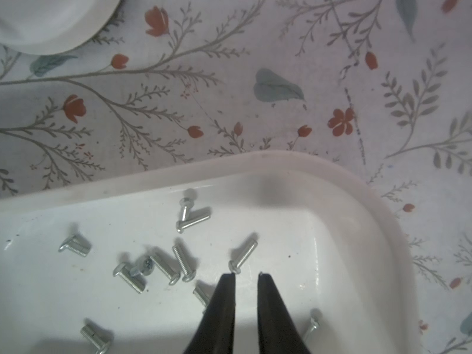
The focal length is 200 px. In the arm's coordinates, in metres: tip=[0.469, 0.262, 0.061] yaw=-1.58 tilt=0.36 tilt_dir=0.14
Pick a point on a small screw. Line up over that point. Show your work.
Small screw: pixel (172, 274)
Where the gripper would land: (249, 246)
Error right in the picture ≈ -0.054 m
Error up in the picture ≈ -0.019 m
Picture right, in the arm's axes = (cos(yaw), sin(yaw)) = (cos(-1.58), sin(-1.58)) = (-0.009, -1.000)
Picture up, in the arm's axes = (-sin(yaw), cos(yaw)) = (1.000, -0.009)
Move = error right · picture right + error up · picture up = -0.054 · (-0.009, -1.000) + (-0.019) · (1.000, -0.009) = (-0.019, 0.054) m
Target = tip + move = (0.469, 0.262) + (-0.019, 0.054) = (0.450, 0.316) m
Length of the move = √((-0.019)² + 0.054²) = 0.057 m
Lined up before moving (within 0.02 m)? 0.057 ≥ 0.02, so no
